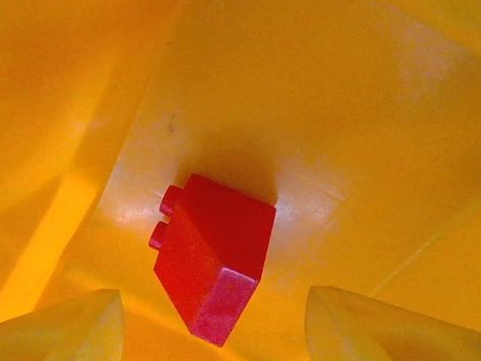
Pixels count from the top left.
Input: fingertips past the yellow bin at (366, 83) after moving the gripper 1.8 cm forward?
Options: No | Yes
Output: No
Input: Which direction, right or left, gets the red brick at (214, 253) over to the yellow bin at (366, 83)?
Options: right | left
Output: right
Input: Tell me whether the red brick at (214, 253) needs to go down or up in the image to reach the yellow bin at (366, 83).
Options: up | down
Output: up
